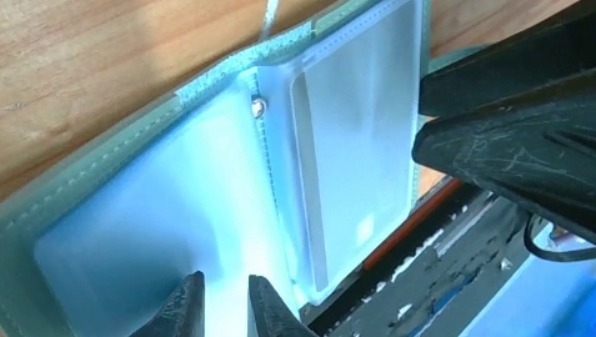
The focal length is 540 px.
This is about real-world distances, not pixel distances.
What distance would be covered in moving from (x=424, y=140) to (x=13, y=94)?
0.114 metres

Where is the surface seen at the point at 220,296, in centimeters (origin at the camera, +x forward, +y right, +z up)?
(15.4, -2.3, -3.7)

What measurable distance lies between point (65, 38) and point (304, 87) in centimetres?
6.3

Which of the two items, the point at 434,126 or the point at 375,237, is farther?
the point at 375,237

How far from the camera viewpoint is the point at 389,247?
0.867 ft

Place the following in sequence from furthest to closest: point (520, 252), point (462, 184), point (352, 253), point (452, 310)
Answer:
point (520, 252), point (452, 310), point (462, 184), point (352, 253)

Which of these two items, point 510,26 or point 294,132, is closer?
point 294,132

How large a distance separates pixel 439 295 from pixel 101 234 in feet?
0.774

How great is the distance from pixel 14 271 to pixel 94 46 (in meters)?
0.050

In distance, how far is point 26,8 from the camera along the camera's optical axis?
96mm

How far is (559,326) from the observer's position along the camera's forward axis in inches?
25.63

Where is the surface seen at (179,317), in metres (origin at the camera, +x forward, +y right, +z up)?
(0.104, -0.024, -0.030)

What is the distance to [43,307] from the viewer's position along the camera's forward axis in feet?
0.371

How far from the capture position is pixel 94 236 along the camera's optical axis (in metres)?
0.116

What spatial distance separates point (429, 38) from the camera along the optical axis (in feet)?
0.648

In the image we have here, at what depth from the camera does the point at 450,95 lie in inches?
7.68

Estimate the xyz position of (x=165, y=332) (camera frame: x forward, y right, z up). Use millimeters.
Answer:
(96, -25, -31)

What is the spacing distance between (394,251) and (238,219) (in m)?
0.135

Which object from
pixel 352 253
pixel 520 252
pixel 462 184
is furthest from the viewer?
pixel 520 252

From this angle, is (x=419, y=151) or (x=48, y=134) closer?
(x=48, y=134)

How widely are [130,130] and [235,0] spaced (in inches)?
1.58

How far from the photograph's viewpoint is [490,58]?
18.7 cm

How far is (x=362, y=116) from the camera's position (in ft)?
0.558
